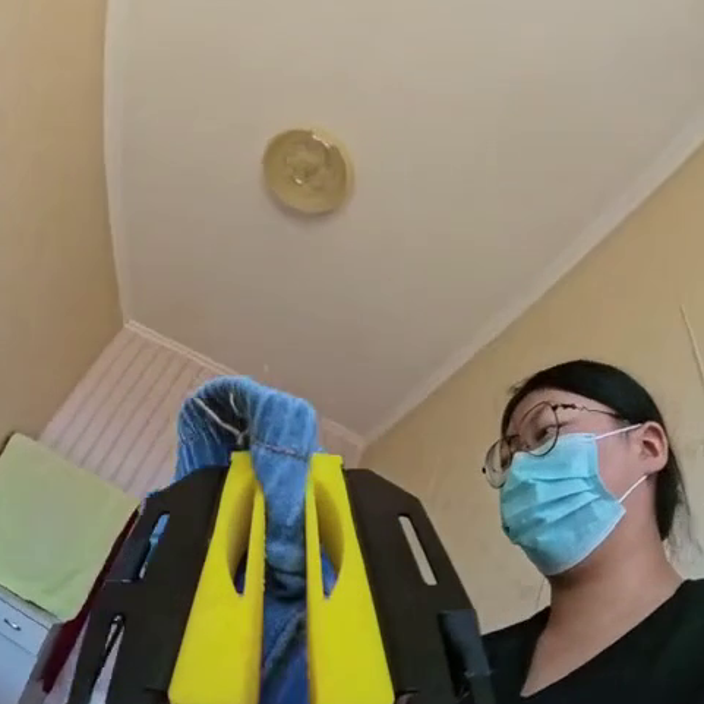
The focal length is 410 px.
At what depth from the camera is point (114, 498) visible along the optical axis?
2.205 meters

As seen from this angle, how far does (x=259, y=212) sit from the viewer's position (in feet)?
7.567

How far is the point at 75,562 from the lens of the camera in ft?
6.105

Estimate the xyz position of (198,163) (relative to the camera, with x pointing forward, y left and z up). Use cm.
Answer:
(211.1, 79.2, 107.5)

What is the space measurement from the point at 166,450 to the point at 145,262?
54.26 inches

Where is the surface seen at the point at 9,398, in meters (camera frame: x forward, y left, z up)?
(1.910, 2.005, -0.160)

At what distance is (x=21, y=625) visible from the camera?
4.553 ft

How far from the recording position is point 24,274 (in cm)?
169.8

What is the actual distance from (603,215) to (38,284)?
2886 mm

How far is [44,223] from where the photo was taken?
1707 mm

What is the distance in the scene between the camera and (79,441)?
2.531 metres

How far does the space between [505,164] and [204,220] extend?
1677 millimetres

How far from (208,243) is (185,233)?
165 millimetres

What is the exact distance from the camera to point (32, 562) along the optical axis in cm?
171.9

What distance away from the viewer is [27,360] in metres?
1.984

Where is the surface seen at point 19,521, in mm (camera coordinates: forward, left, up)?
(1795, 1979, -906)

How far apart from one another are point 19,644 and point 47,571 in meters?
0.488
